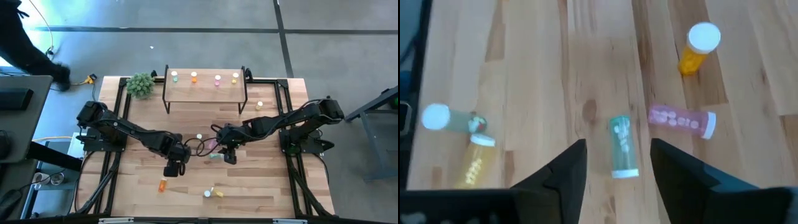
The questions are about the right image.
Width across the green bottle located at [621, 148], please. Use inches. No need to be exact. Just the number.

1

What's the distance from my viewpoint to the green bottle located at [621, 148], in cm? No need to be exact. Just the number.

22

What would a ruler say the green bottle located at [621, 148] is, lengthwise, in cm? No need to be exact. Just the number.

7

